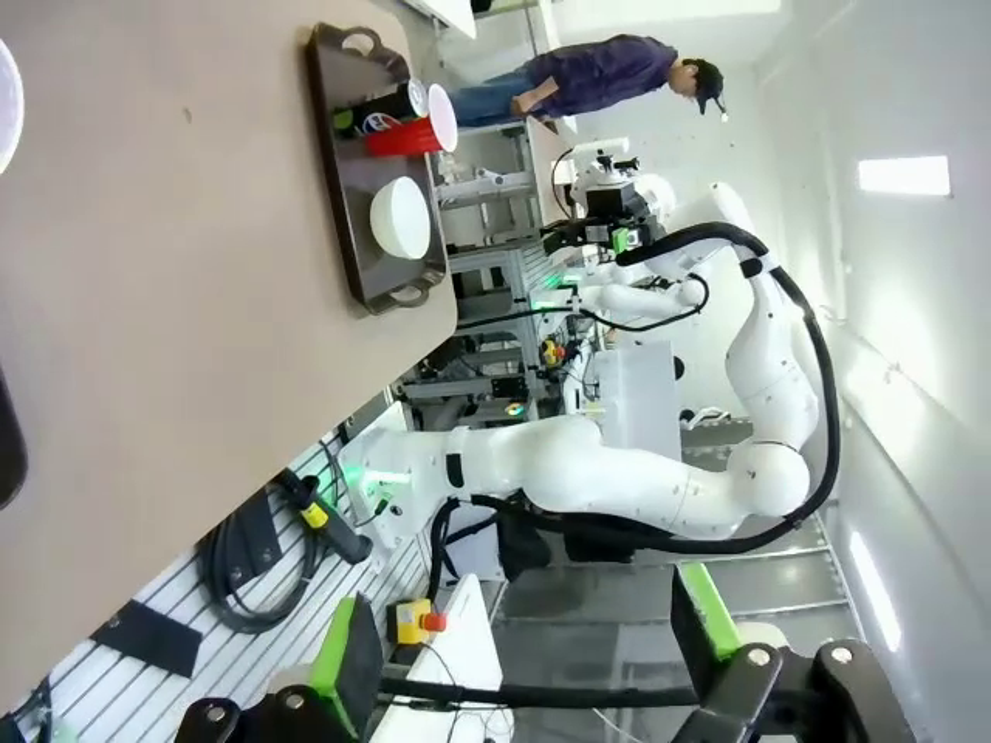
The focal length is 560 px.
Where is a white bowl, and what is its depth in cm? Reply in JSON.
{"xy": [400, 215], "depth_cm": 74.0}
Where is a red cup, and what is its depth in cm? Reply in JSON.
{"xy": [425, 135], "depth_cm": 71.8}
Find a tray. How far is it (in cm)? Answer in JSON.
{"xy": [352, 68], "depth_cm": 69.4}
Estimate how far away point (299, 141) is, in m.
0.594
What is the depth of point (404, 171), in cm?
82.7
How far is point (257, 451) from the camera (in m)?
0.518
